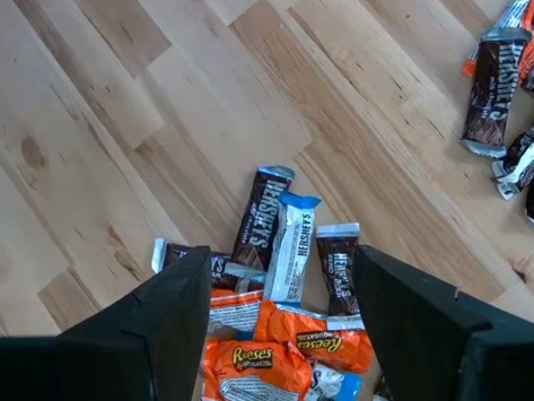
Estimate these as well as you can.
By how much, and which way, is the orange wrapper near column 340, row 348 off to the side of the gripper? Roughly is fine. 5 centimetres right.
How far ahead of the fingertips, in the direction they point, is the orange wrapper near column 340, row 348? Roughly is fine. About 11 centimetres.
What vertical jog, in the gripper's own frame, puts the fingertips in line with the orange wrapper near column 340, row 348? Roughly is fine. 13 centimetres down.
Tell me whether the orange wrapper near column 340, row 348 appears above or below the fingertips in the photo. Below.
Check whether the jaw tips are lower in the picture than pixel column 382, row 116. Yes.
